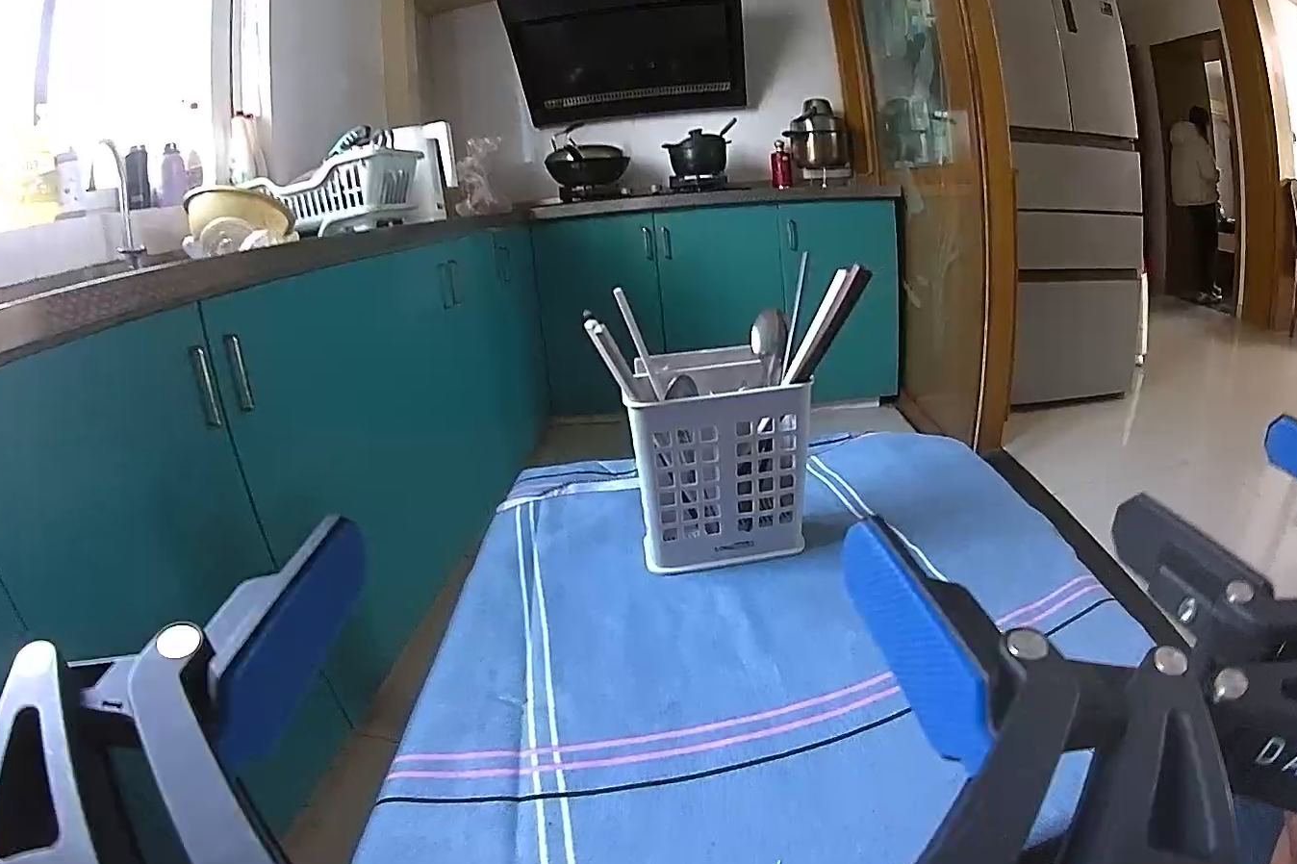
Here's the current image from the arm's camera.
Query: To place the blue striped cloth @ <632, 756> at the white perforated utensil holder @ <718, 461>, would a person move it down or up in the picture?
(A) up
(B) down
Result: A
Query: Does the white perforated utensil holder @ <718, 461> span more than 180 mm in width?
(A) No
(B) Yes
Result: A
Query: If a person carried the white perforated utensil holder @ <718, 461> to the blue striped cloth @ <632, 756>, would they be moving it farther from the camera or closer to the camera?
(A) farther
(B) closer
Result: B
